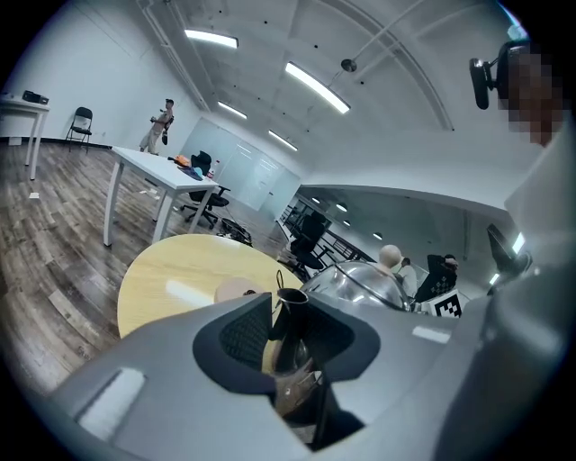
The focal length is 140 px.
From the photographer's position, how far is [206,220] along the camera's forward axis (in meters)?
2.239

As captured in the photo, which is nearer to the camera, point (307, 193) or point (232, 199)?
point (232, 199)

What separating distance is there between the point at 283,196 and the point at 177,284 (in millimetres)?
6236

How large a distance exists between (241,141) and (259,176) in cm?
167.4

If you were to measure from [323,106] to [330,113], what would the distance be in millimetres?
274

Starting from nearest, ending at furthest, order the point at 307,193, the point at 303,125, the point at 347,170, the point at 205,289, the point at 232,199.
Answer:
1. the point at 205,289
2. the point at 347,170
3. the point at 303,125
4. the point at 232,199
5. the point at 307,193

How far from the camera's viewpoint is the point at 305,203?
640.0 centimetres

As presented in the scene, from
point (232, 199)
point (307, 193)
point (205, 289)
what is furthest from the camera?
point (307, 193)

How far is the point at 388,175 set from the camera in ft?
6.883

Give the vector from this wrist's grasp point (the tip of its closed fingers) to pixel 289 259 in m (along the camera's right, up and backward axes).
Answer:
(0.067, -0.584, -2.634)

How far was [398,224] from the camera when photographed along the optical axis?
14.792 feet

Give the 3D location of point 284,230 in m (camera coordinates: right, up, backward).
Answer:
(-0.034, -0.050, -5.378)

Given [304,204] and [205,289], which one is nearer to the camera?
[205,289]

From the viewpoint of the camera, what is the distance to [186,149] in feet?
14.620

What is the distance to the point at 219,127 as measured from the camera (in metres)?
4.563

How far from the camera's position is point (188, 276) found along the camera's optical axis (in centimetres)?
28.8

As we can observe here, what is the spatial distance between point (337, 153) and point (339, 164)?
73.5 centimetres

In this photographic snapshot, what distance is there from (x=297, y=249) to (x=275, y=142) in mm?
5276

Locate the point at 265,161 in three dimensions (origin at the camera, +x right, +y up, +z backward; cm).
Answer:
(-90.5, 295.6, -557.8)

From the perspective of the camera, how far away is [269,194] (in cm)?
608.0

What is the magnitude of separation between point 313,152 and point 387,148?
12.578ft

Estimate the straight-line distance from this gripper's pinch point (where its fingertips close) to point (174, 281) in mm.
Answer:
307

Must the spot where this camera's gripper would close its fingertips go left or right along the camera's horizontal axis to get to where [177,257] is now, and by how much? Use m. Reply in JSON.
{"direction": "left", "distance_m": 0.303}

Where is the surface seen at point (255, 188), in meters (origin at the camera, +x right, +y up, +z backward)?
(-1.355, 1.786, -5.818)

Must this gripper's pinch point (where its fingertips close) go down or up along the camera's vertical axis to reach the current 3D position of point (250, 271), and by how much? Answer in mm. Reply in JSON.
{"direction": "down", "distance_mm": 100}

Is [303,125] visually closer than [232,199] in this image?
Yes

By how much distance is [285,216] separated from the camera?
6.449 meters
